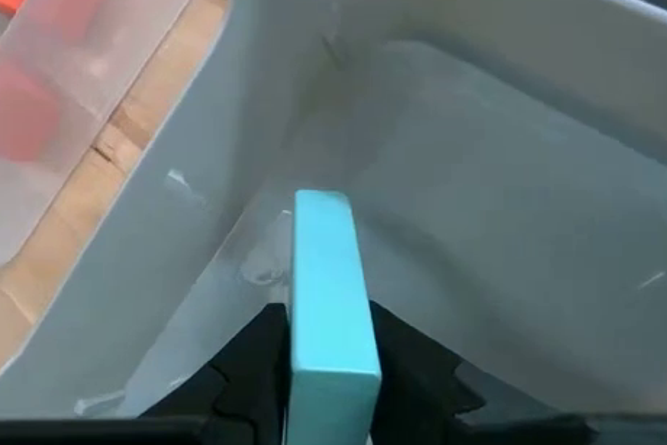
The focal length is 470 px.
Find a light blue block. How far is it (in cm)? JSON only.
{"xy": [325, 319], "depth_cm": 8.6}
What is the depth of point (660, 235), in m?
0.12
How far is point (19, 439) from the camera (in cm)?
3.5
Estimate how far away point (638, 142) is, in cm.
12.1
